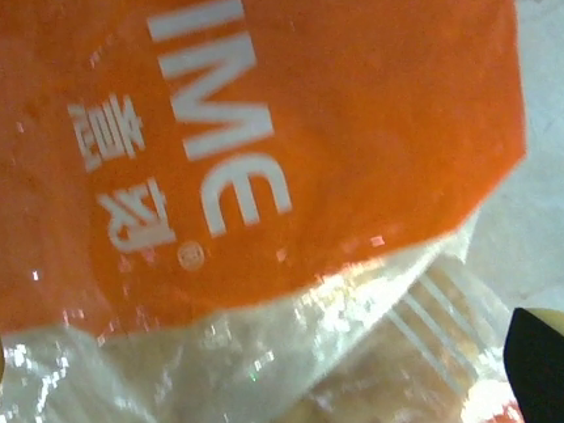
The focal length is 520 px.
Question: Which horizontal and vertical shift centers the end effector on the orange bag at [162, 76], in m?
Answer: 0.015 to the left, 0.046 up

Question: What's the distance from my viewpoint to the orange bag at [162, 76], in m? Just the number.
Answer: 0.083

